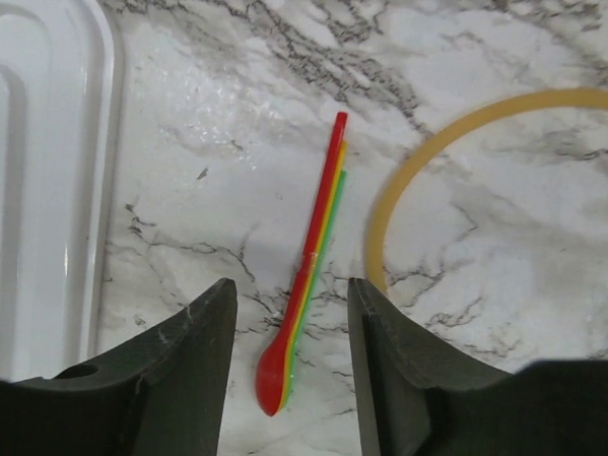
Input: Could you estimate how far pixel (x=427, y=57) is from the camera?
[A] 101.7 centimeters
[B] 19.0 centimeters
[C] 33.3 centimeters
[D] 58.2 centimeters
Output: [B] 19.0 centimeters
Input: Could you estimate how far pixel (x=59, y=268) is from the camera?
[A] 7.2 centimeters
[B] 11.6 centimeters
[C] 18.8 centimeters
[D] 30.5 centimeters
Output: [C] 18.8 centimeters
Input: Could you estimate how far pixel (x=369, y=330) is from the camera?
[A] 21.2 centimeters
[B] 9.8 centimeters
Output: [B] 9.8 centimeters
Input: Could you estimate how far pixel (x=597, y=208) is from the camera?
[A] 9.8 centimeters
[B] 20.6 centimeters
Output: [B] 20.6 centimeters
